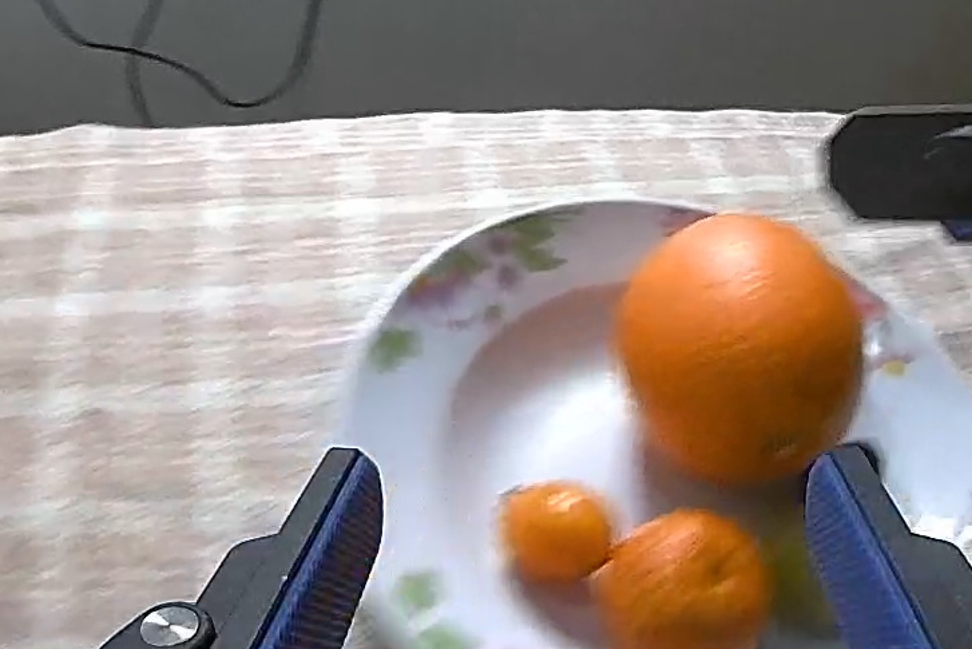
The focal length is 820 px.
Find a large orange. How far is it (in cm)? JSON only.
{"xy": [741, 333], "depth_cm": 18.4}
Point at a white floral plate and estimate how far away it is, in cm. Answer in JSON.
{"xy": [488, 383], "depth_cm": 21.9}
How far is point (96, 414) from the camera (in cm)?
19.7
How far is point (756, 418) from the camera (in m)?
0.182
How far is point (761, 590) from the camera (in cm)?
16.4
